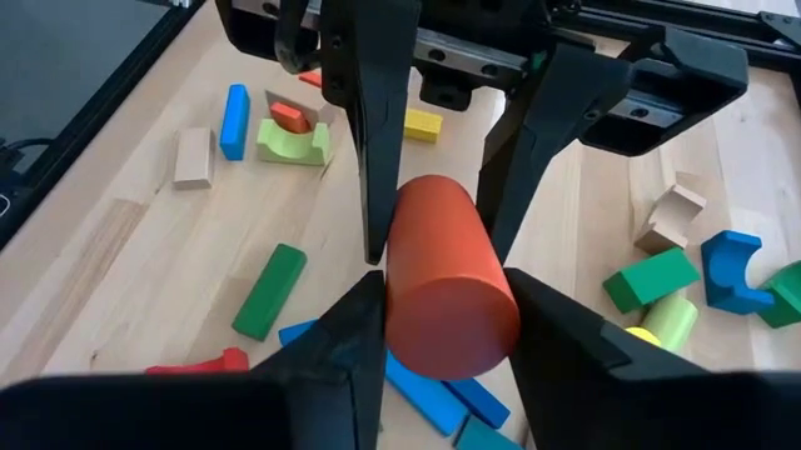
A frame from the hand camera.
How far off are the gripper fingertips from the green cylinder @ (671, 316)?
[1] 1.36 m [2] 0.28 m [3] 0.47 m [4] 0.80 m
2
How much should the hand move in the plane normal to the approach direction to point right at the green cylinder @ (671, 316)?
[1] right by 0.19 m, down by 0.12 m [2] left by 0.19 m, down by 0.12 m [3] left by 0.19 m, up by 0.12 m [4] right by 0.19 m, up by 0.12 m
1
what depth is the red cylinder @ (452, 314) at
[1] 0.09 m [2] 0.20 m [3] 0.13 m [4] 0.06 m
1
